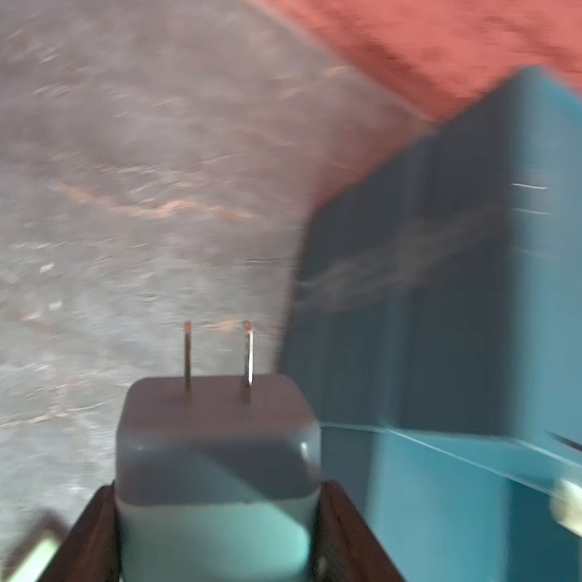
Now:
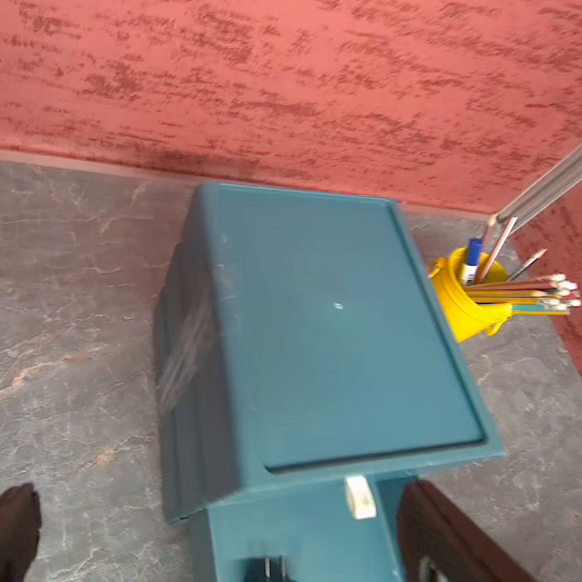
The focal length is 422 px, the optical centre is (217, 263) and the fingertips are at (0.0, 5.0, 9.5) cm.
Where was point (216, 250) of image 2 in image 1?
[534, 151]
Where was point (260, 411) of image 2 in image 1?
[547, 362]
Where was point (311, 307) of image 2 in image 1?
out of view
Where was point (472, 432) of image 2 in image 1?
out of view
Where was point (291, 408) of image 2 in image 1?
[568, 375]
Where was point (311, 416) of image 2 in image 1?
out of view
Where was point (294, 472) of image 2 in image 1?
[571, 449]
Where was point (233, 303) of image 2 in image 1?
[545, 223]
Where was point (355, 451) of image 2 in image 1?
out of view
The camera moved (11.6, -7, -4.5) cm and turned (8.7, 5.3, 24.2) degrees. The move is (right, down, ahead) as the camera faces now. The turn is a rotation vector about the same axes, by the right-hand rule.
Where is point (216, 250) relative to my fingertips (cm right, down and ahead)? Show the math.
Same point in image 1: (534, 151)
Lens distortion: small
Corrected for the turn = (534, 151) rotated by (-8.7, -5.3, -24.2) degrees = (413, 121)
Parallax in x = 413 - 216 = 197 px
Pixels from centre = 413 - 217 = 196 px
Depth = (focal length · move right - pixels from centre · move ahead) / parallax = (422 · 11.6 - 196 · (-4.5)) / 197 = (4895.2 - (-882)) / 197 = 5777.2 / 197 = 29.3 cm
Right of the camera = (x - centre x) · depth / focal length = (216 - 217) · 29.3 / 422 = -0.1 cm
Down from the camera = (y - centre y) · depth / focal length = (250 - 263) · 29.3 / 422 = -0.9 cm
From the fingertips = (right, down, depth) - fingertips = (-0.1, -0.9, 29.3) - (0.0, 5.0, 9.5) = (-0.1, -5.9, 19.8) cm
Would the fingertips close on that exact spot? no
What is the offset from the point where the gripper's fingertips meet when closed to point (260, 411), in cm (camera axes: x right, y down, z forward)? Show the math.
Same point in image 1: (547, 362)
Lens distortion: small
Corrected for the turn = (547, 362) rotated by (-8.7, -5.3, -24.2) degrees = (519, 289)
Parallax in x = 519 - 260 = 259 px
Pixels from centre = 519 - 217 = 302 px
Depth = (focal length · move right - pixels from centre · move ahead) / parallax = (422 · 11.6 - 302 · (-4.5)) / 259 = (4895.2 - (-1359)) / 259 = 6254.2 / 259 = 24.1 cm
Right of the camera ≈ 2.4 cm
Down from the camera ≈ 8.0 cm
From the fingertips = (right, down, depth) - fingertips = (2.4, 8.0, 24.1) - (0.0, 5.0, 9.5) = (2.4, 3.0, 14.6) cm
Would the fingertips close on that exact spot? no
